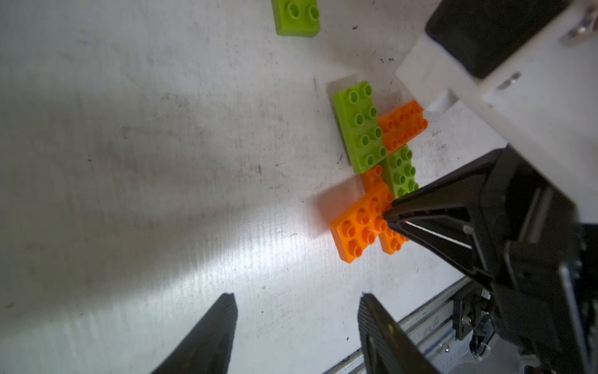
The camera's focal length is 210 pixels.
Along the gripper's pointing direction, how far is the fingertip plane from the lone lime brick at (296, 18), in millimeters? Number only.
105
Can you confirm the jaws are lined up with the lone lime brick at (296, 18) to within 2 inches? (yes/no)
no
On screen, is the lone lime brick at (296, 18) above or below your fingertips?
above
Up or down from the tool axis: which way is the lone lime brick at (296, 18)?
up
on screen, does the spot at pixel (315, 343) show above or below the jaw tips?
below
